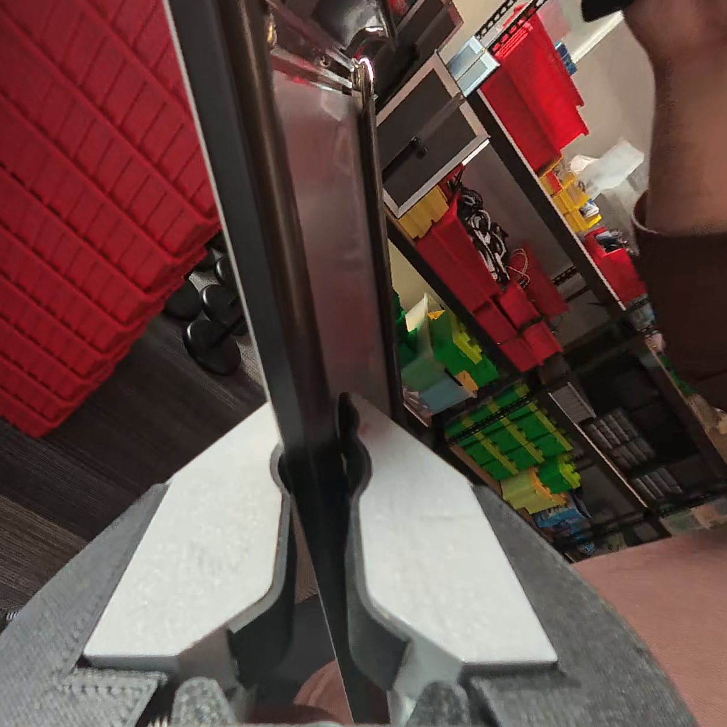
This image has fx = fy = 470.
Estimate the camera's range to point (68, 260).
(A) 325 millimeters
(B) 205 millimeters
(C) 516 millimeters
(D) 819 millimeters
D
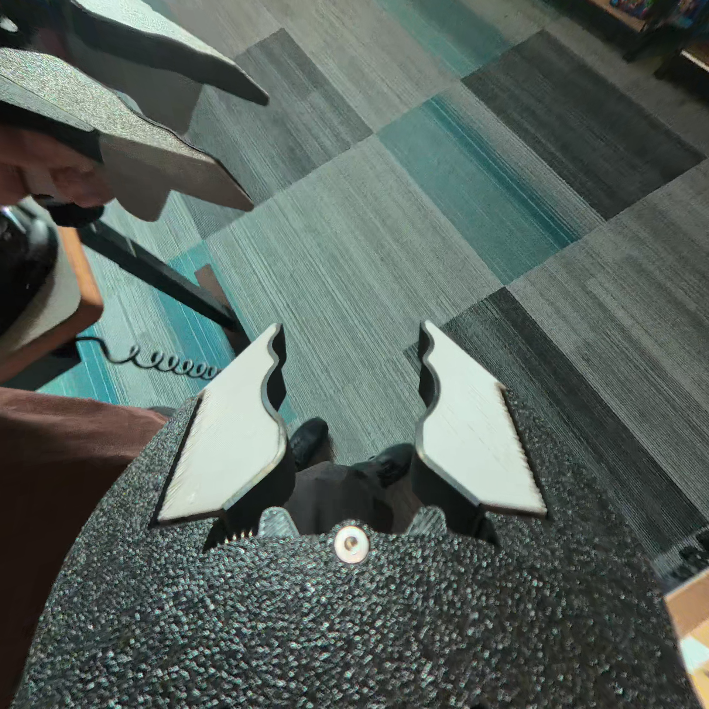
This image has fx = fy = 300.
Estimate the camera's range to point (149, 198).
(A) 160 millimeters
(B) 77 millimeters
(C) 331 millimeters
A
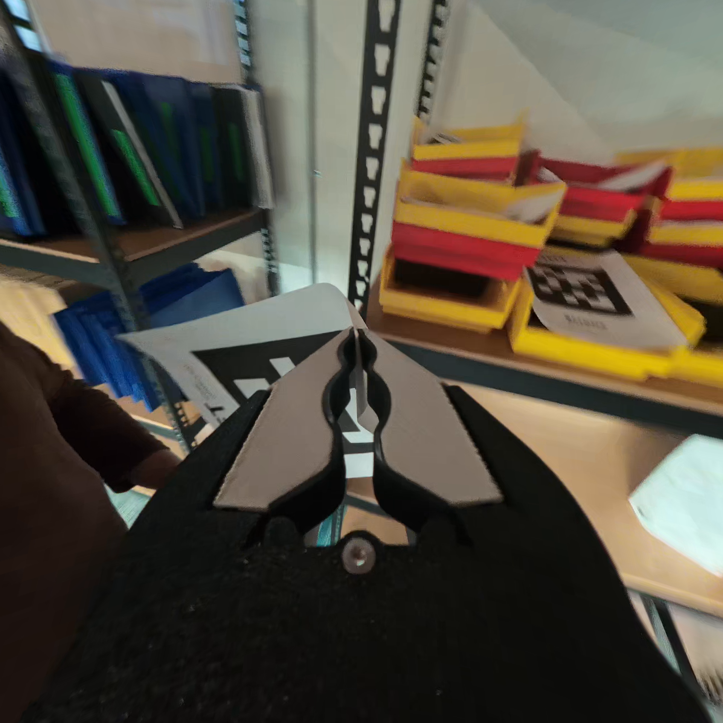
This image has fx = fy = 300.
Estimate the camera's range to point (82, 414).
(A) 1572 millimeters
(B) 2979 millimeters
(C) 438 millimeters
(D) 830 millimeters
C
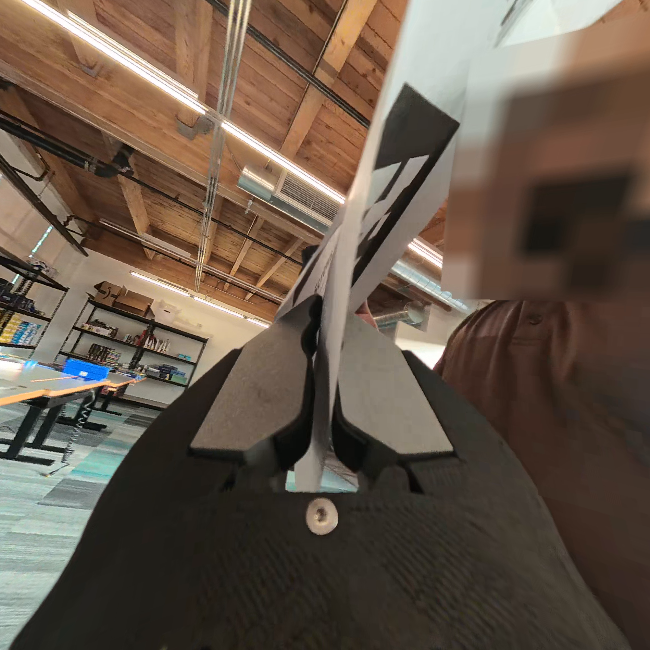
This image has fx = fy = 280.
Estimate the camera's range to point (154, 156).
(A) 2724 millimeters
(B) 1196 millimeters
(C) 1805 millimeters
A
